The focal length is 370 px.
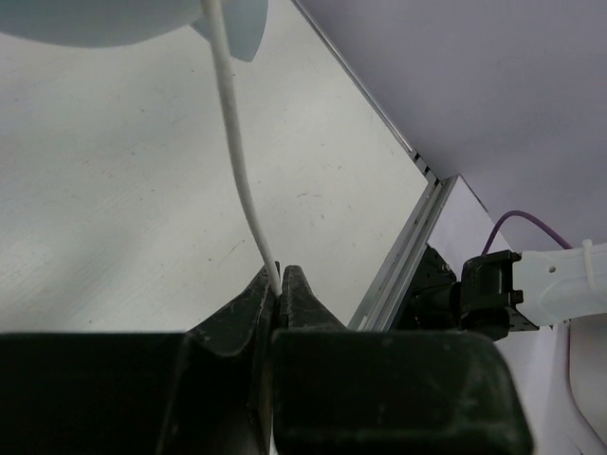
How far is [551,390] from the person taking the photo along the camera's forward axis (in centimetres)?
65.7

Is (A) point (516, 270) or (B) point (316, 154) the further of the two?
(B) point (316, 154)

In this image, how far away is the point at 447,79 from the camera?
571mm

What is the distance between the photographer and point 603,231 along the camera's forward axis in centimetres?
60.5

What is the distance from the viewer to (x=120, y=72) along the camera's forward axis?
353 millimetres

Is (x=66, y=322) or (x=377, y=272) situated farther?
(x=377, y=272)

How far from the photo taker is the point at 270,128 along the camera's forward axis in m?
0.45

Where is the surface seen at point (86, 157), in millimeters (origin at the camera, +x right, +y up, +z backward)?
(-178, 62, -314)

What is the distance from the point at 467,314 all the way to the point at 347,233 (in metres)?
0.16

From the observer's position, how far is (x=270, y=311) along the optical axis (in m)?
0.10

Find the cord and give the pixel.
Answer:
(234, 143)

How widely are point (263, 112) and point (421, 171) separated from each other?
0.32m

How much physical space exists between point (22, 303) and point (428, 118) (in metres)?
0.60

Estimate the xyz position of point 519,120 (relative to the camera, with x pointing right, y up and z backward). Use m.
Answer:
(0.340, 0.168, -0.562)

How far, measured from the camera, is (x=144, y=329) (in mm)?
301

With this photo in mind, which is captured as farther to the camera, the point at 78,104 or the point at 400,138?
the point at 400,138

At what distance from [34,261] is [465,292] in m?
0.41

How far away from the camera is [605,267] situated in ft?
1.06
